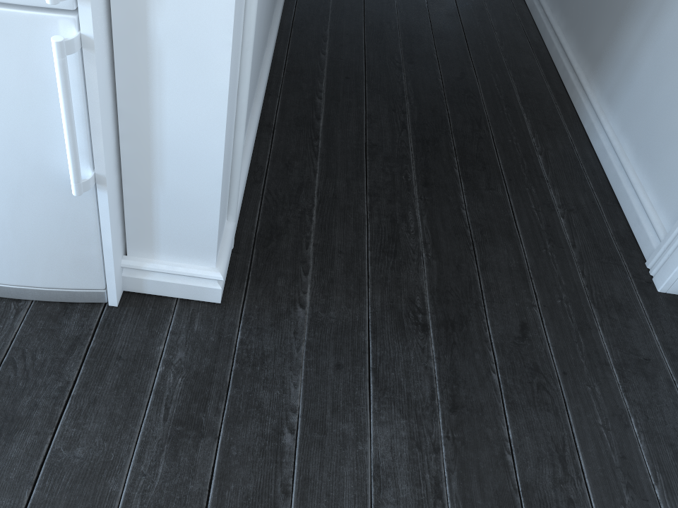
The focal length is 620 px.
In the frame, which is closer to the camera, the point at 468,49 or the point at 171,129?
the point at 171,129

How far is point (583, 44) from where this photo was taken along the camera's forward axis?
2.75 meters

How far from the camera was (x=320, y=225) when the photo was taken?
1943 millimetres

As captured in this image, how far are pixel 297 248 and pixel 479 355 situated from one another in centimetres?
60

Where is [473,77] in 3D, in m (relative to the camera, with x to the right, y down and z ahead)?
(0.61, -0.79, 2.75)

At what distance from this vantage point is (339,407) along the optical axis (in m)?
1.55

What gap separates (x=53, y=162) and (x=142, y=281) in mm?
453

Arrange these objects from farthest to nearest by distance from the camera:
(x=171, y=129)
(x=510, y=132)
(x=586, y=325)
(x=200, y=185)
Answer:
(x=510, y=132), (x=586, y=325), (x=200, y=185), (x=171, y=129)

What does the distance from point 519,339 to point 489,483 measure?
444mm

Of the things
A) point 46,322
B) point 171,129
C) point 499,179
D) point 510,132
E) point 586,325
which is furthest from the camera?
point 510,132

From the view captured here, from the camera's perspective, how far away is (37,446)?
4.45 ft

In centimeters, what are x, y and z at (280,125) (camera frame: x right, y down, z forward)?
(-22, -47, 225)

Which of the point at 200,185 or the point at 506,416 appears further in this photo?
the point at 506,416

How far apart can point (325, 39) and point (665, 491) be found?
2.12 metres

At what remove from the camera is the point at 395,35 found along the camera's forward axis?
289cm

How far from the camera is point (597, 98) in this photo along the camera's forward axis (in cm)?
257

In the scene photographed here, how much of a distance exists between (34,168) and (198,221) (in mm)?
377

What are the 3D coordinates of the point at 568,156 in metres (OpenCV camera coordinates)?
(0.91, -0.39, 2.45)

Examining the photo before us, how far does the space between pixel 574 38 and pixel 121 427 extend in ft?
8.34

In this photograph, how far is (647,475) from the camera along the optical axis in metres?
1.58

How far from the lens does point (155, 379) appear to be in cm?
152

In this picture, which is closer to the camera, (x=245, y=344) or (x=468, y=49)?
(x=245, y=344)

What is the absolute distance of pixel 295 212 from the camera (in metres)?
1.97
